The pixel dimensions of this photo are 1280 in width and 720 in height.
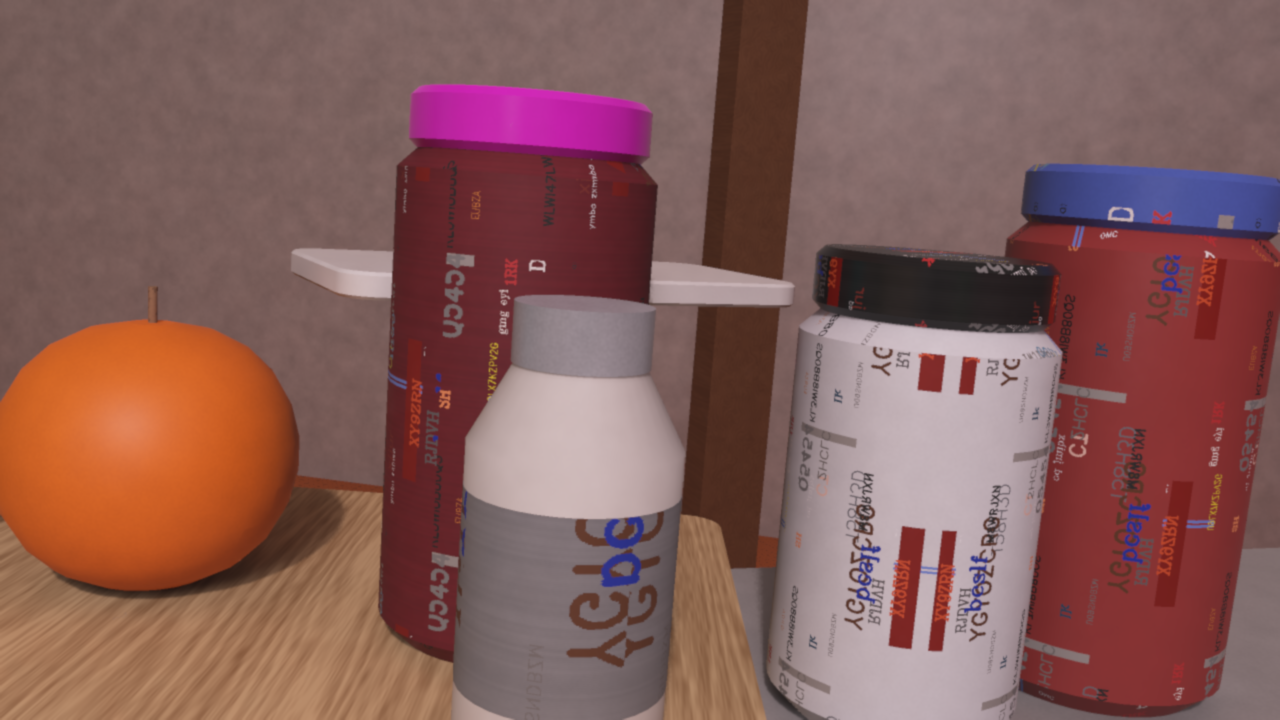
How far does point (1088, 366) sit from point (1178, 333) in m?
0.021

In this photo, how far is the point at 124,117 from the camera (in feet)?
9.981

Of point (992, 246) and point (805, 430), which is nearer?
point (805, 430)

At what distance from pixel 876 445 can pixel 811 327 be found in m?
0.033

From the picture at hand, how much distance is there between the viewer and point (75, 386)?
0.969 ft

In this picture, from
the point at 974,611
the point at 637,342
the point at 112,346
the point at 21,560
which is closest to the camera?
the point at 637,342

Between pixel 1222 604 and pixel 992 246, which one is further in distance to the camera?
pixel 992 246

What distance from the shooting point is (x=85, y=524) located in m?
0.293

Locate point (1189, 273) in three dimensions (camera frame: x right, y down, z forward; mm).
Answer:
(129, -20, 269)

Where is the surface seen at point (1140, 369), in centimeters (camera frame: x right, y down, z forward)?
(11.9, 0.2, 27.4)

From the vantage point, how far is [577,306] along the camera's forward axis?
236mm

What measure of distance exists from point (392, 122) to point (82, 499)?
272.6 centimetres

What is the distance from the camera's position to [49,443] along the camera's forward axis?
0.291m

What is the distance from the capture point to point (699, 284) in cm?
37.6

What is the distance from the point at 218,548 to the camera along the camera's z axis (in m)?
0.312

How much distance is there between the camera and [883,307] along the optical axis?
0.252m

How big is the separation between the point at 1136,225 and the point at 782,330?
8.235 ft
